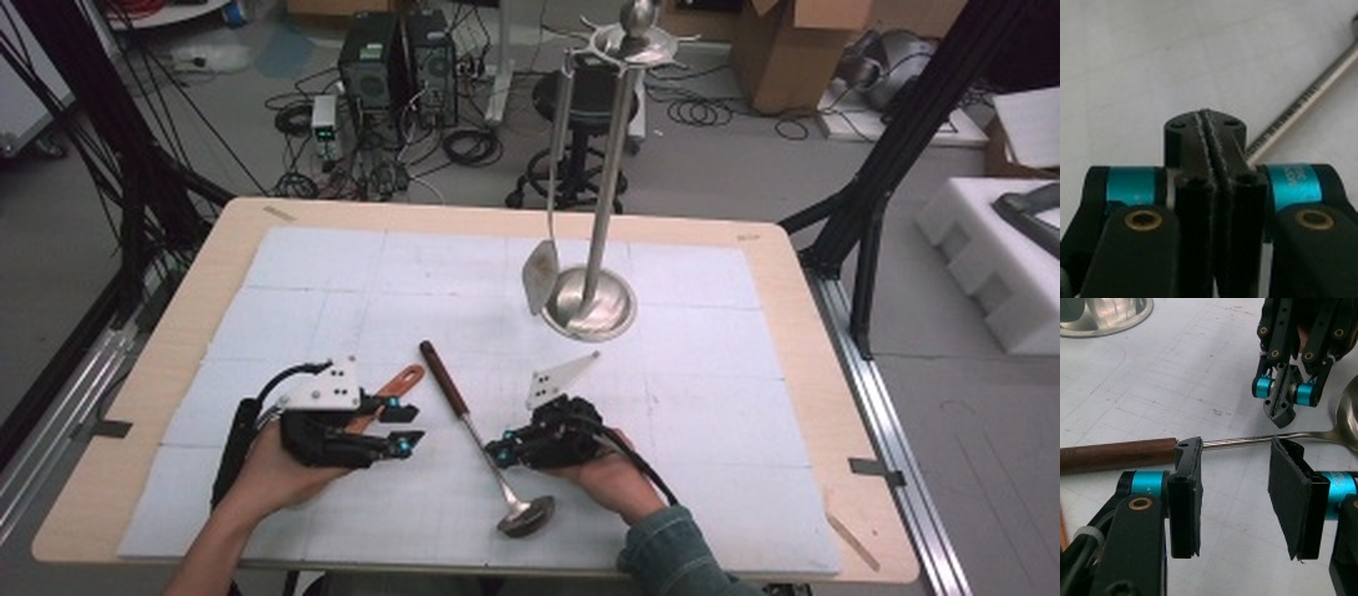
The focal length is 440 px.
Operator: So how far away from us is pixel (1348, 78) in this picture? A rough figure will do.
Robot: Approximately 6 inches.
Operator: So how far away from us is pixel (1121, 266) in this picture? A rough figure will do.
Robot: Approximately 2 inches.
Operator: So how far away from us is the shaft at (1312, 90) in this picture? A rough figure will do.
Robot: Approximately 5 inches.
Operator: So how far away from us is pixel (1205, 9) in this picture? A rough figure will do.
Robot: Approximately 7 inches.
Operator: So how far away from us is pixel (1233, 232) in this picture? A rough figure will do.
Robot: Approximately 3 inches.
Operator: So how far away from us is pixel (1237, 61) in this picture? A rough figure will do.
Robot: Approximately 6 inches.
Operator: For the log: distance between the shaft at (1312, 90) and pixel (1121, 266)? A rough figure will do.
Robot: Estimated: 4 inches.
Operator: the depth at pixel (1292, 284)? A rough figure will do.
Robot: 3 inches or so.
